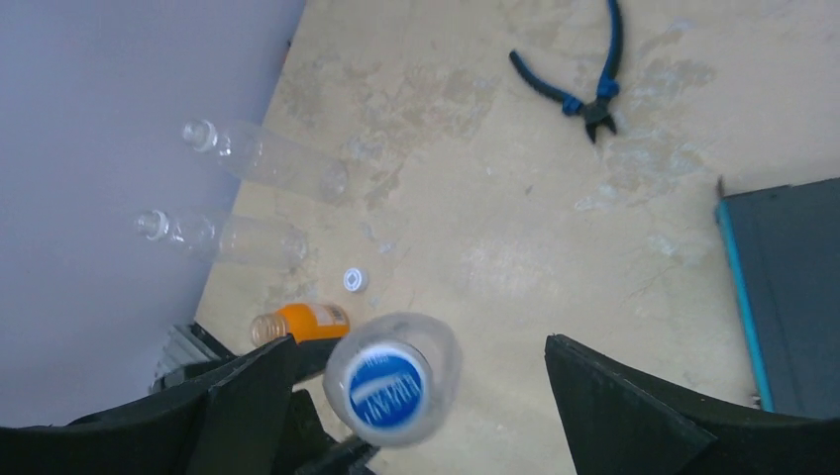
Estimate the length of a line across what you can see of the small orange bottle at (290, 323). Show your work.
Real size ≈ 11.5 cm
Edge pixels: (250, 328), (347, 317)
Size in pixels = sqrt((347 - 250)^2 + (328 - 317)^2) = 98 px
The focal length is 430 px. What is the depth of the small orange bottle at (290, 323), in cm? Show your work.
Depth = focal length * real size / size in pixels = 430 * 11.5 / 98 = 50.5 cm
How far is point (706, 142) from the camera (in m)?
0.38
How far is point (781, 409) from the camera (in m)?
0.30
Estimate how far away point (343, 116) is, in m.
0.61
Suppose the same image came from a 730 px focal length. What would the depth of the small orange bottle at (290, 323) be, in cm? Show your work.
Depth = focal length * real size / size in pixels = 730 * 11.5 / 98 = 85.7 cm
